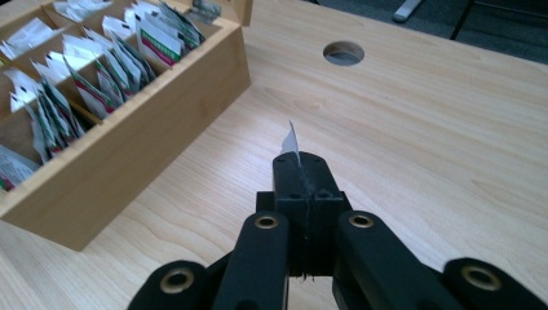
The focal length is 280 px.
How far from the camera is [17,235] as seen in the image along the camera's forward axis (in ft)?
0.778

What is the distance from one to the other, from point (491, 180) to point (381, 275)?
0.248 meters

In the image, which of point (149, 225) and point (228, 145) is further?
point (228, 145)

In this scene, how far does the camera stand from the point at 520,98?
28.6cm

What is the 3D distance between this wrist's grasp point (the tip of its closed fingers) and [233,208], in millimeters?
139

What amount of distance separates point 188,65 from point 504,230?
11.12 inches

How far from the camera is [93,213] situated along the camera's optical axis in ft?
0.718

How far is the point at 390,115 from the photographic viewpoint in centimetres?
28.4

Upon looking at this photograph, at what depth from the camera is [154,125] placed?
231 millimetres

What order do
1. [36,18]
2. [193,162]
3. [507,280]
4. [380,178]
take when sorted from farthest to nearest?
[36,18]
[193,162]
[380,178]
[507,280]

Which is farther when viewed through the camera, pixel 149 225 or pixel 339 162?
pixel 339 162

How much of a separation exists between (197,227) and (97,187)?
81 millimetres

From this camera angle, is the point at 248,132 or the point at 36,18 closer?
the point at 248,132

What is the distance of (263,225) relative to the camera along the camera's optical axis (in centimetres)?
7.2

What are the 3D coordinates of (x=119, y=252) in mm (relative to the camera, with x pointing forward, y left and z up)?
(223, 123, -78)

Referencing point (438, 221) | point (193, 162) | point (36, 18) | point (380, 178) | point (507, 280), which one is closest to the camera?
point (507, 280)

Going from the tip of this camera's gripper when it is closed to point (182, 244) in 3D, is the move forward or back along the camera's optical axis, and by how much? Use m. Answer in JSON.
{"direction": "forward", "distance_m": 0.111}

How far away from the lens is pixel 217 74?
0.267 metres

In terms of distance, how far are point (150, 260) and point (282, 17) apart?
1.143ft

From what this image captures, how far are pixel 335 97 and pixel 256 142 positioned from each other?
101 millimetres

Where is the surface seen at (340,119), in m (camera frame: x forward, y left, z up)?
(0.286, -0.068, 0.036)

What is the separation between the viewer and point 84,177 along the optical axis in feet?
0.651

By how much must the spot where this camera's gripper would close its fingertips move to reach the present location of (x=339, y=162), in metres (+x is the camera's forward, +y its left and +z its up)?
(0.145, -0.051, 0.000)

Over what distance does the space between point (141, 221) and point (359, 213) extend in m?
0.216

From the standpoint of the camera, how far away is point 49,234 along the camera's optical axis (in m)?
0.196

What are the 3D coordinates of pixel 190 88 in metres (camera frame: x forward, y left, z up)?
(0.246, 0.073, 0.058)

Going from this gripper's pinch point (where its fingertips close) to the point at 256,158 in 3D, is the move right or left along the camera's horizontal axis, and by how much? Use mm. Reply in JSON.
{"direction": "left", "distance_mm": 25}
